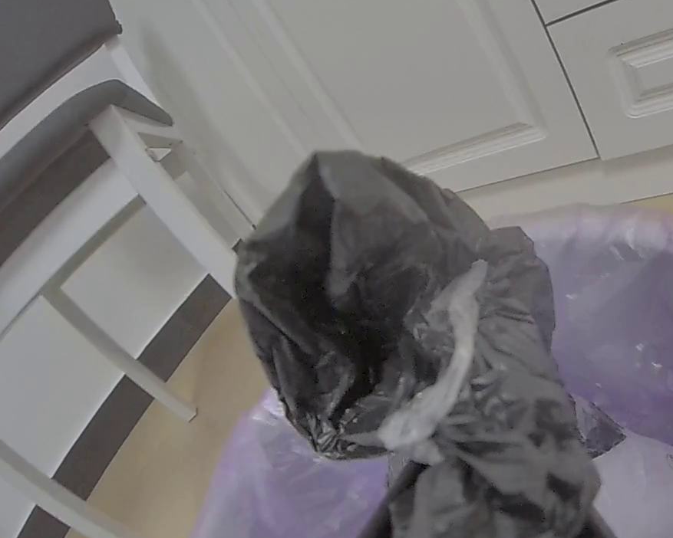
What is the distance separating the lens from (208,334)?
1.082m

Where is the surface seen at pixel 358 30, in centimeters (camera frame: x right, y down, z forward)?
(1.3, -30.1, 45.9)

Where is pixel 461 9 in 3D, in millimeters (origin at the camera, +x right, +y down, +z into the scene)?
(121, -284, 362)

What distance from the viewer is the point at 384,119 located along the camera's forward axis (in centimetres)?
54.4

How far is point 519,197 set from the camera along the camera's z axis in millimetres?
518

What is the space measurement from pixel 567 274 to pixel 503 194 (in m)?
0.437

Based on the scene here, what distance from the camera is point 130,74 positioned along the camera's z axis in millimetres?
607

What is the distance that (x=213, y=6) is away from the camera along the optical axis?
0.567 metres

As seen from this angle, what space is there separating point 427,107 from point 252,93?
1.090ft

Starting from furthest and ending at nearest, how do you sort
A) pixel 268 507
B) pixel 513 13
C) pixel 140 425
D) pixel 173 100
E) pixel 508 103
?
pixel 140 425 → pixel 173 100 → pixel 508 103 → pixel 513 13 → pixel 268 507

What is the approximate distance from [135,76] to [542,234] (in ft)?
2.279

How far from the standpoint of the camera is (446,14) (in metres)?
0.378

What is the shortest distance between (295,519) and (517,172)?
0.475 meters

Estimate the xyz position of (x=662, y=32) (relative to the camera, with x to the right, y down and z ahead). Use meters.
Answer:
(0.300, -0.227, 0.248)

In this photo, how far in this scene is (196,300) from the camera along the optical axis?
1.115 meters

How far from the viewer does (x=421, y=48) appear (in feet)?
1.404

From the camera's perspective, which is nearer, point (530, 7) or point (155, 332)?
point (530, 7)

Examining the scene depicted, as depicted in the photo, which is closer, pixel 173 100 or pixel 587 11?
pixel 587 11

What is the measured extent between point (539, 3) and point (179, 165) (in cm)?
59.1

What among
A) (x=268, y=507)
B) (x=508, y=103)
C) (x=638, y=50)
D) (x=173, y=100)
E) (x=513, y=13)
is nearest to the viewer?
(x=268, y=507)

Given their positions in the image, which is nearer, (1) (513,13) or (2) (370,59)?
(1) (513,13)

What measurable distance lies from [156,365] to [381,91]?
2.872ft

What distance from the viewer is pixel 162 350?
1043 millimetres
